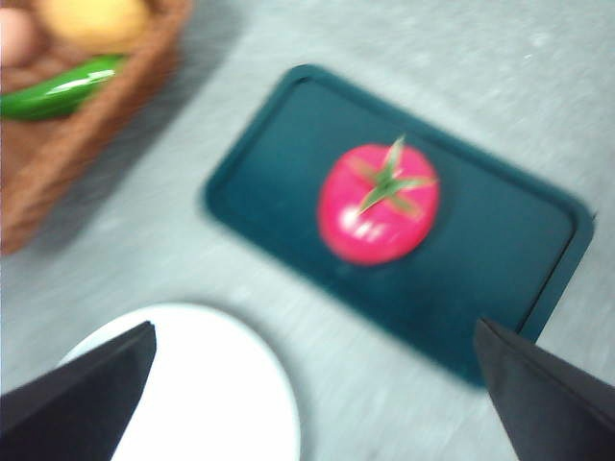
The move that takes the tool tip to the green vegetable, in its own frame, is 202 mm to the left, 52 mm up and 255 mm forward.
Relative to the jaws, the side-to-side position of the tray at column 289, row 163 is 21 mm to the left.
